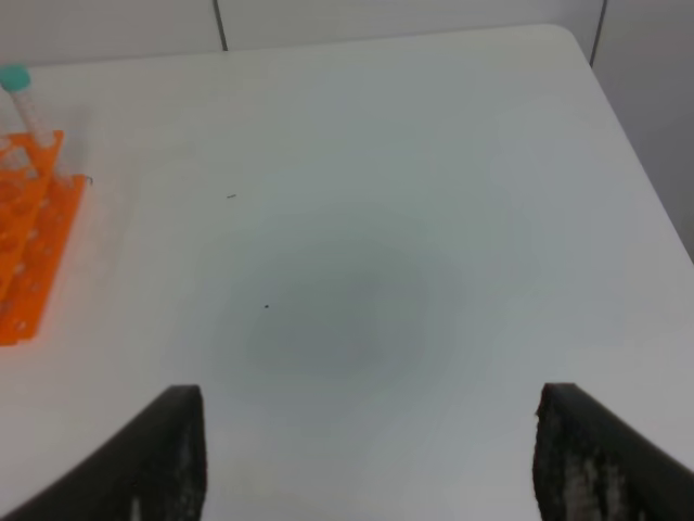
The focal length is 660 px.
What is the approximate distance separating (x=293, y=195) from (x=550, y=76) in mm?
284

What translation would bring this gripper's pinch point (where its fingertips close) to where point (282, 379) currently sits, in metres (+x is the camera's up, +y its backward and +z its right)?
(-0.046, -0.308, -0.046)

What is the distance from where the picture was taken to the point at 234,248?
50.6cm

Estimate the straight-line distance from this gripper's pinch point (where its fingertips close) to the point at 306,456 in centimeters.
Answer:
28.8

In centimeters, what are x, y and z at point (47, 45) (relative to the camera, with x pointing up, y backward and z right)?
(21.6, -66.7, -30.2)

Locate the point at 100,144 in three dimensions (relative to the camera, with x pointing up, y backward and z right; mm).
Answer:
(103, -590, -221)

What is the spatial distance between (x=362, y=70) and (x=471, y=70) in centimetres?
10.6

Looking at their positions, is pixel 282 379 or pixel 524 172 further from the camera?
pixel 524 172

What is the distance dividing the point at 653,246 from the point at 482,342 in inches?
6.21

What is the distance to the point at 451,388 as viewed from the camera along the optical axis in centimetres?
41.9

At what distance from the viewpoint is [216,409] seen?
41.6cm

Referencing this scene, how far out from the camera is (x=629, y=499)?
0.106 m

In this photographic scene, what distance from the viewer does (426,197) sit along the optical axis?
53.4cm

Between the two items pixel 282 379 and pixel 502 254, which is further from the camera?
pixel 502 254

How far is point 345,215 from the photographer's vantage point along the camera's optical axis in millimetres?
524

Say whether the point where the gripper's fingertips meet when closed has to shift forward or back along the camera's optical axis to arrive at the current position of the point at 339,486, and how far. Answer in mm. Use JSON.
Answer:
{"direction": "forward", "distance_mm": 261}

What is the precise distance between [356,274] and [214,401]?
0.136 meters

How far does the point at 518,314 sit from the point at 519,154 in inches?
6.70

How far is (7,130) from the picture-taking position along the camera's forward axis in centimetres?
60.5

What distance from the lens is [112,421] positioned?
0.353ft

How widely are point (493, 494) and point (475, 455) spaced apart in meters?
0.024

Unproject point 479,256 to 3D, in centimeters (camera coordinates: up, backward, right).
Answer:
(0.4, -48.9, 9.7)

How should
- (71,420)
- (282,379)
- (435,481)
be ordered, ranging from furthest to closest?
1. (282,379)
2. (435,481)
3. (71,420)

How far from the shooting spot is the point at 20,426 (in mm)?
414

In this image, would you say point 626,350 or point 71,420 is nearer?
point 71,420

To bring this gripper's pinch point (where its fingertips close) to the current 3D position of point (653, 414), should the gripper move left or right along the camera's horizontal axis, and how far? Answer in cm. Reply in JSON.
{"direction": "right", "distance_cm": 4.4}

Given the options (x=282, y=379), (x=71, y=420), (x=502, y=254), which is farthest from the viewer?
(x=502, y=254)
